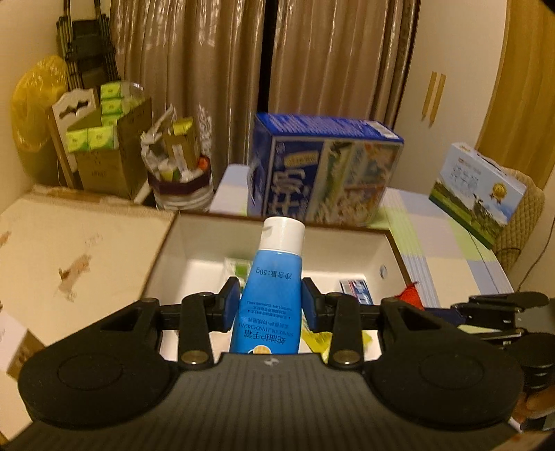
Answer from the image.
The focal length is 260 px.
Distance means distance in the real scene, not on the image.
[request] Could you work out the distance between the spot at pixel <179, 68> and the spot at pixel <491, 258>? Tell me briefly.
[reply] 177.6 cm
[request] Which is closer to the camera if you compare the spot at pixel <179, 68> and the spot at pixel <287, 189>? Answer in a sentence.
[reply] The spot at pixel <287, 189> is closest.
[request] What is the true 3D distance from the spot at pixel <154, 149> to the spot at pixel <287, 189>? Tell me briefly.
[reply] Around 83.8 cm.
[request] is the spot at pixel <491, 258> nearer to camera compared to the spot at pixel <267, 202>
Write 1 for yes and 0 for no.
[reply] 0
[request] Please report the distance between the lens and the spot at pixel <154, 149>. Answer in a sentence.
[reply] Its depth is about 102.9 cm.
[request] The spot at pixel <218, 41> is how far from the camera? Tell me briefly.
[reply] Roughly 123.6 cm from the viewpoint.
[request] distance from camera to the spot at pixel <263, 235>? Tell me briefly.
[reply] 16.0 cm.
